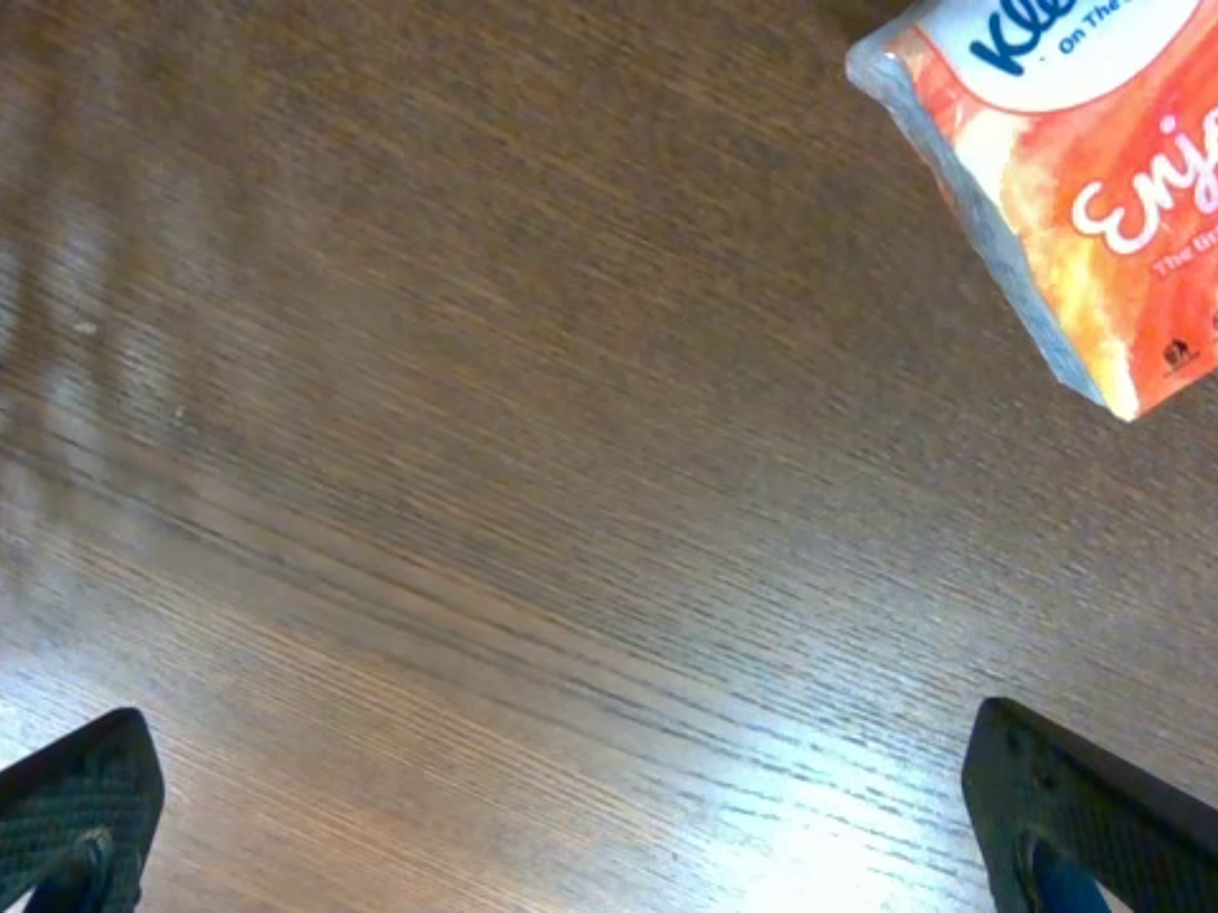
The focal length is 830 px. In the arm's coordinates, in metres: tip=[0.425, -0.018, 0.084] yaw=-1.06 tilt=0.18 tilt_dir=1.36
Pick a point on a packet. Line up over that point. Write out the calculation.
Packet: at (1143, 138)
Where the gripper would land: (622, 477)
Error right in the image ≈ 0.075 m
Error up in the image ≈ 0.069 m
Image right, in the arm's axes = (cos(yaw), sin(yaw)) = (cos(-1.06), sin(-1.06)) = (0.489, -0.872)
Image up, in the arm's axes = (-sin(yaw), cos(yaw)) = (0.872, 0.489)
Move = error right × image right + error up × image up = 0.075 × (0.489, -0.872) + 0.069 × (0.872, 0.489) = (0.097, -0.032) m
New position = tip + move = (0.425, -0.018) + (0.097, -0.032) = (0.522, -0.050) m
Length of the move = √(0.097² + (-0.032)²) = 0.102 m
Lined up before the move (within 0.02 m)? 0.102 ≥ 0.02, so no
